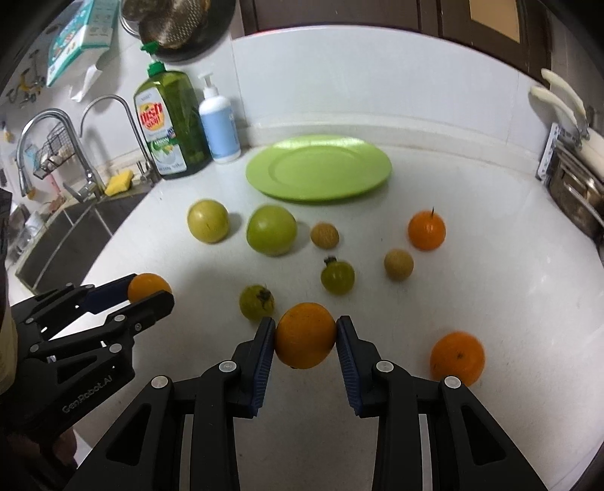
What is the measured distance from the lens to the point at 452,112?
0.329m

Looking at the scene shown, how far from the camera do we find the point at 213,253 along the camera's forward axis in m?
0.248

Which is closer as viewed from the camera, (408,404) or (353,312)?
(408,404)

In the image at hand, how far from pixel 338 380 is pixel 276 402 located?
0.047m

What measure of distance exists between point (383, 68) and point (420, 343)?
0.442 m

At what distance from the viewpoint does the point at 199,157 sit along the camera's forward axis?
15.36 inches

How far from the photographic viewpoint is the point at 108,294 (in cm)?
12.8

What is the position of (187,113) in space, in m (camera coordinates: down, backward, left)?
(-0.266, -0.322, 0.212)

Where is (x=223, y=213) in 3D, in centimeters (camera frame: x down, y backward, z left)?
(-5.2, -24.3, 9.0)

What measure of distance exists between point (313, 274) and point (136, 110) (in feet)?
1.443

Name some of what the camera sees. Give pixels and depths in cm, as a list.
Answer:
- stemmed tangerine [427, 230]: 20.3 cm
- yellow apple [208, 226]: 23.2 cm
- green plate [319, 168]: 34.4 cm
- white countertop [491, 287]: 18.2 cm
- green apple [271, 234]: 20.7 cm

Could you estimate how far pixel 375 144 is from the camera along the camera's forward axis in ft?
1.348

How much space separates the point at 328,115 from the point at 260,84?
153 mm

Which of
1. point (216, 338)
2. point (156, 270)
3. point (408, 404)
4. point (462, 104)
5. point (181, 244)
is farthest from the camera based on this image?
point (462, 104)

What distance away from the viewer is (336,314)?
18.7cm

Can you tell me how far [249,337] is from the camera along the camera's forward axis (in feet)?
0.589

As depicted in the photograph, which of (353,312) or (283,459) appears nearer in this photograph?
(283,459)

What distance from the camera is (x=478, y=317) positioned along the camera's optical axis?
0.541 feet
